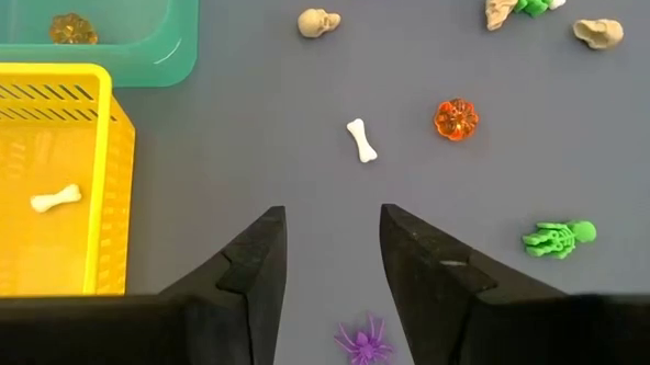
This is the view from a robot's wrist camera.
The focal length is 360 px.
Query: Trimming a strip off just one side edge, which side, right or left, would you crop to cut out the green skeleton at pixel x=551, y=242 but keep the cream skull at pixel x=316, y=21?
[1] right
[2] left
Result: [1]
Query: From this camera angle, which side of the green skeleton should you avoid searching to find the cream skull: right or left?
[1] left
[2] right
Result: [2]
